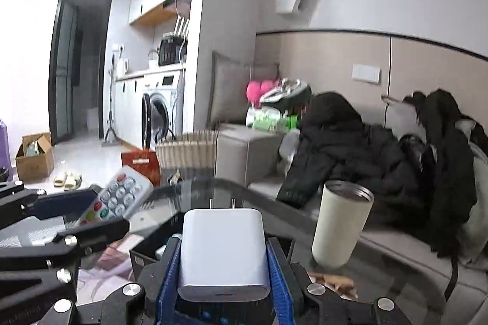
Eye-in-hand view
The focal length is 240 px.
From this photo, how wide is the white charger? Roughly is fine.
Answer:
That'd be about 4cm.
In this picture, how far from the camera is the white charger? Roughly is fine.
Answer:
10cm from the camera.
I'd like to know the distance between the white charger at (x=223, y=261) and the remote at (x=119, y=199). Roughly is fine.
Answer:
I'd say 10cm.
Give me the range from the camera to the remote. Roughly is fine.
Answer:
Looks like 16cm.
